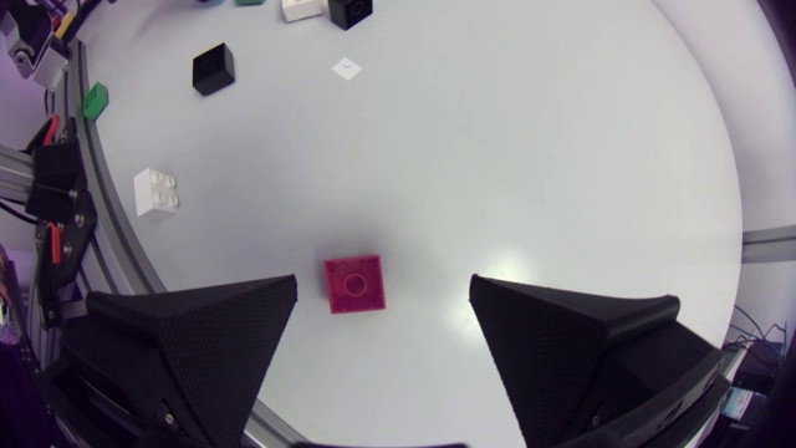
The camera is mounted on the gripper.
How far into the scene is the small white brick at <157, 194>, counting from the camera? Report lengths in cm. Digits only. 15
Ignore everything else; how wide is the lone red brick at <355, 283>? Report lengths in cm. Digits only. 3
